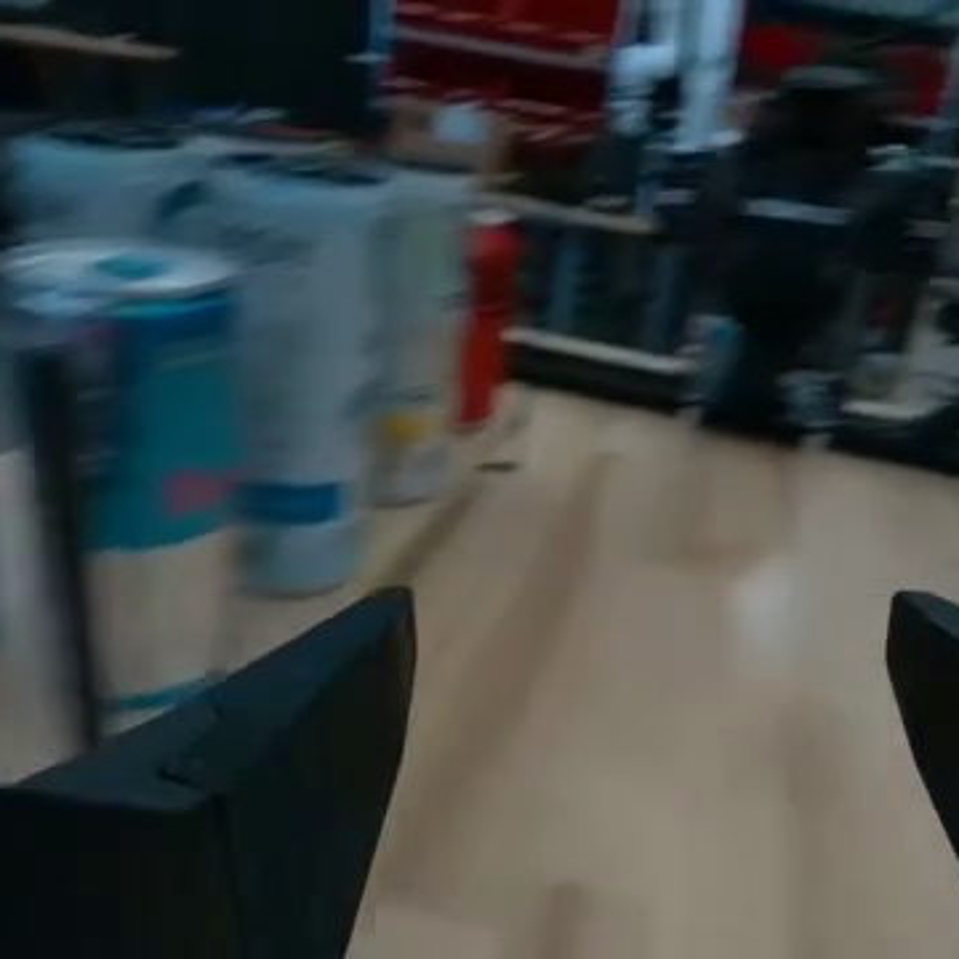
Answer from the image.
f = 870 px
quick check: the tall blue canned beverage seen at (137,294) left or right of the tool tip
Left, as far as I can tell.
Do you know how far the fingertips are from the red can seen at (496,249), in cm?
That's about 39.9 centimetres.
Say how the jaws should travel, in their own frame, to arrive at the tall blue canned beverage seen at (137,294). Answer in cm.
It's 12.0 centimetres left, 2.9 centimetres up and 11.2 centimetres forward in the gripper's frame.
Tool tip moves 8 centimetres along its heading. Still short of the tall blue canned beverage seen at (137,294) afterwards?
Yes.
